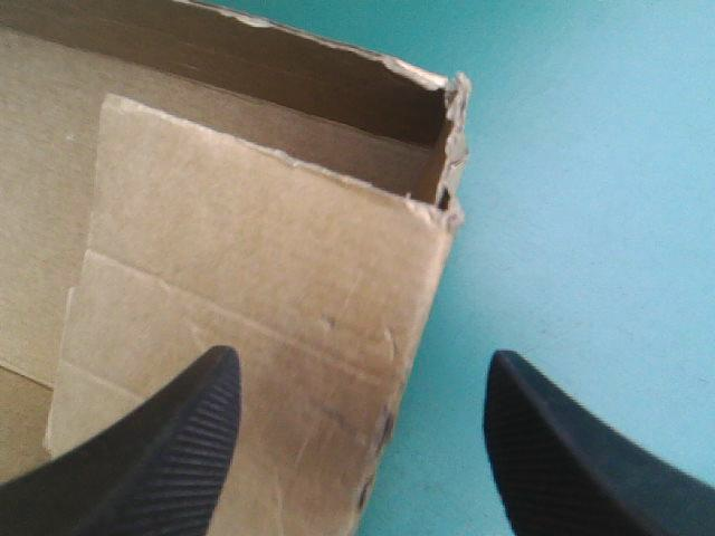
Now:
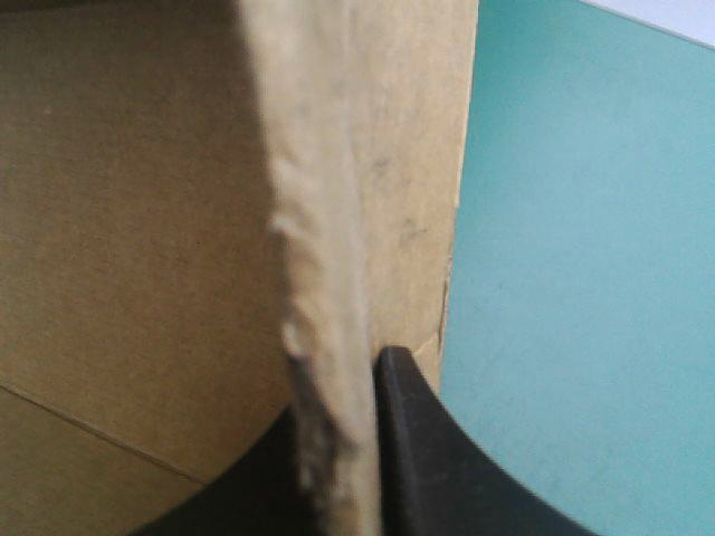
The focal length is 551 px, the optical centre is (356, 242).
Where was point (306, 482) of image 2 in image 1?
on the gripper
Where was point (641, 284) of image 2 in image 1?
[610, 123]
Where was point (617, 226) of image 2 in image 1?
[600, 45]
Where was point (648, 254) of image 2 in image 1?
[631, 85]
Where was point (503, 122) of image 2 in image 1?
out of view
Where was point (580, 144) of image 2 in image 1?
out of view
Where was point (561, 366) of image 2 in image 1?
[483, 215]
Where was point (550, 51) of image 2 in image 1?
out of view
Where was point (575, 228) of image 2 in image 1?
[545, 45]
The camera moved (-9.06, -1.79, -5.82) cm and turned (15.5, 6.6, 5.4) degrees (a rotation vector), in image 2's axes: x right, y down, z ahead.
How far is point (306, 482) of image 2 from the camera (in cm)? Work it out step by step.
Same point in image 1: it moves with the camera, so can't triangulate
Depth ~ 7.0 cm
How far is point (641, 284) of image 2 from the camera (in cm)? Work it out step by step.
Same point in image 1: (610, 123)
Lens distortion: small
Without the rotation = (610, 123) rotated by (-15.5, -6.6, -5.4) degrees = (527, 257)
Parallax in x = 527 - 641 = -114 px
Pixels from centre = 527 - 356 = 171 px
Depth = (focal length * move right - pixels from centre * move ahead) / parallax = (551 * (-9.06) - 171 * (-5.82)) / (-114) = (-4992.06 - (-995.22)) / (-114) = -3996.84 / (-114) = 35.1 cm
